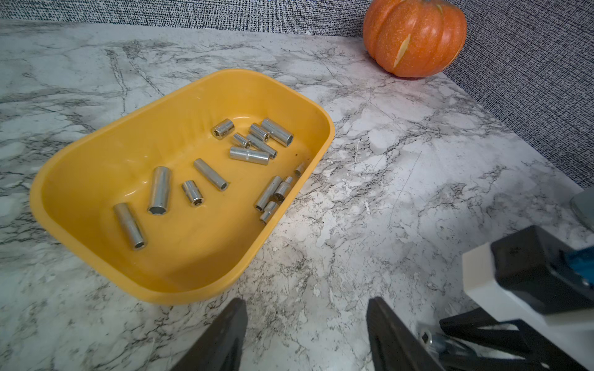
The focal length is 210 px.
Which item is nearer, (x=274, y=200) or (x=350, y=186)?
(x=274, y=200)

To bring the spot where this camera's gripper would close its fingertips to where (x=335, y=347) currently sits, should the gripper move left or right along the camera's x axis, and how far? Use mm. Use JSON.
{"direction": "right", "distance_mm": 27}

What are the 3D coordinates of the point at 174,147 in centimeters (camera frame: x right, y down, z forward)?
(-14.2, -4.2, 23.0)

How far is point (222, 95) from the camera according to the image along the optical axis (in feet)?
0.847

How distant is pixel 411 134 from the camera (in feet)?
1.221

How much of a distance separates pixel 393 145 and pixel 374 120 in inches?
2.29

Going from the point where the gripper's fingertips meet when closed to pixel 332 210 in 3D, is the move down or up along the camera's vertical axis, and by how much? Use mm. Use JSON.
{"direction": "up", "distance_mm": 25}

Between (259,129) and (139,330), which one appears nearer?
(139,330)

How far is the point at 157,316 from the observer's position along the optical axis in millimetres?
162

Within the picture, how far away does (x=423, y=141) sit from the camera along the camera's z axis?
36.9 cm

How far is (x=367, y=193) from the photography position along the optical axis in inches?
10.89

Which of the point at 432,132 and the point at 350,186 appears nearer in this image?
the point at 350,186

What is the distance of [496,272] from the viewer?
111 millimetres

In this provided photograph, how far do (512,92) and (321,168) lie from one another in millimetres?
552

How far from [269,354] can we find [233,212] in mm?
122

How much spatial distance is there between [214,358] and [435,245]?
0.881 ft

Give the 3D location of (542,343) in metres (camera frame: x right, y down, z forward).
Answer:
(0.144, 0.087, 0.124)

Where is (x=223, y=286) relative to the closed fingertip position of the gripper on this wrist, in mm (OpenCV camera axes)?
(-49, 6, 33)

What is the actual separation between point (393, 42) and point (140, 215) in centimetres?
49.9

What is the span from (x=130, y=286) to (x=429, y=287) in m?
0.263

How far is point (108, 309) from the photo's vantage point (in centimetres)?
15.8

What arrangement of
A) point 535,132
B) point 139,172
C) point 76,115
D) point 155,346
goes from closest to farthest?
point 155,346, point 139,172, point 76,115, point 535,132

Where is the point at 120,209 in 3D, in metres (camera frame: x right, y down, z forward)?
(-0.164, 0.018, 0.186)

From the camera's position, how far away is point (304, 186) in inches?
10.20

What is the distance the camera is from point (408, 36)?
400 millimetres

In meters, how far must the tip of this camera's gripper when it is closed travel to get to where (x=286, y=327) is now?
0.102

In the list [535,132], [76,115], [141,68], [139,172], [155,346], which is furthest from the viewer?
[535,132]
